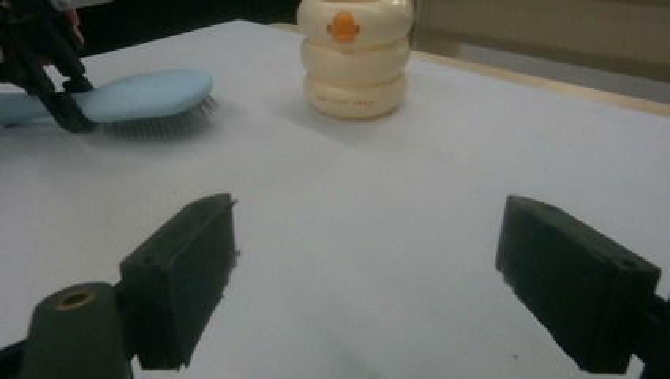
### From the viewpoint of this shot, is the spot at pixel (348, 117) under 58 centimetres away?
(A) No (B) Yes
(B)

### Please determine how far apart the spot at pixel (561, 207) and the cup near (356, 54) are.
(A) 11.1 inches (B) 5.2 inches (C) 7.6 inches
(C)

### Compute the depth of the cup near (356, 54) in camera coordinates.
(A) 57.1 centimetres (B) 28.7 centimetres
(B)

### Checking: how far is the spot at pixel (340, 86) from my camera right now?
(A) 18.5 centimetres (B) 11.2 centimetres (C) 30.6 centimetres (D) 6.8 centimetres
(C)

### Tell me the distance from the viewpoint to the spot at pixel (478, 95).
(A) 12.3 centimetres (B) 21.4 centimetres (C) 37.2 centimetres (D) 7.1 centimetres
(C)

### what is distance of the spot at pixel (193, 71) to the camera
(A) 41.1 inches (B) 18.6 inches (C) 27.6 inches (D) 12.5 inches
(D)

